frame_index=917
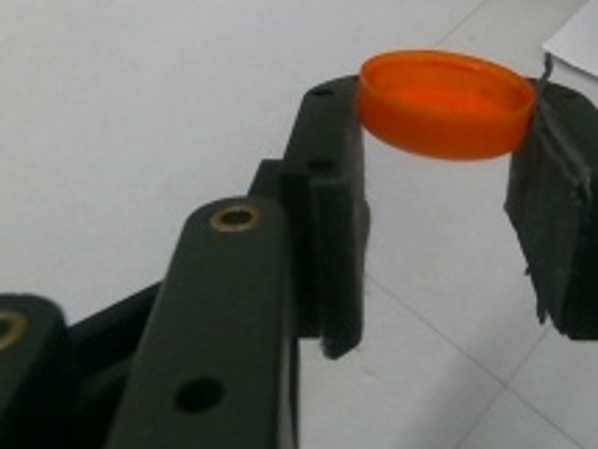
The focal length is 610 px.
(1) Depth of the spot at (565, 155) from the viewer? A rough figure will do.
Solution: 8cm
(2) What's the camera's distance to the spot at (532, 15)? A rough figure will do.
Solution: 21cm
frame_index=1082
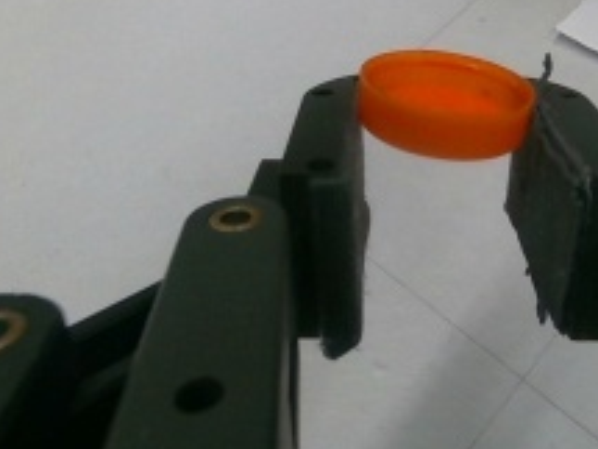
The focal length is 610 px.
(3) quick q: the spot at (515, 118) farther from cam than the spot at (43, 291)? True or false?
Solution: false
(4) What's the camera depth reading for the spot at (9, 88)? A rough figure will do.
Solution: 23cm
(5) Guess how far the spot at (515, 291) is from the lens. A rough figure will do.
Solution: 15cm
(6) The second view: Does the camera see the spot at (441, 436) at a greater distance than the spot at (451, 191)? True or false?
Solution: false
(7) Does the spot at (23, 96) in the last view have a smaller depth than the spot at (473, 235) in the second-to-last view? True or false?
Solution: false
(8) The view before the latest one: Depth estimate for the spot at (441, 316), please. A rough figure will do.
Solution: 16cm
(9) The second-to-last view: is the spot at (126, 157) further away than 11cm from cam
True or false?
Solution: true
